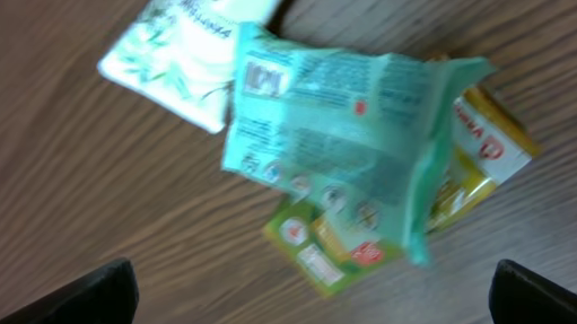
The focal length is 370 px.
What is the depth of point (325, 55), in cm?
16.5
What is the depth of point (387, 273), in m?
0.238
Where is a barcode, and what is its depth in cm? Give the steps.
Pixel: (265, 73)
Edge pixels: (264, 94), (268, 62)
Size in pixels = √((268 - 264)² + (94 - 62)²) = 32 px
Real size ≈ 1.6 cm
Depth = focal length × real size / size in pixels = 370 × 1.6 / 32 = 18.5 cm
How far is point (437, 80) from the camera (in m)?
0.136
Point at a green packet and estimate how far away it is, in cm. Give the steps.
Pixel: (298, 230)
Edge pixels: (267, 224), (367, 274)
Size in pixels = √((367 - 267)² + (274 - 224)²) = 112 px
Real size ≈ 5.9 cm
Depth = focal length × real size / size in pixels = 370 × 5.9 / 112 = 19.5 cm
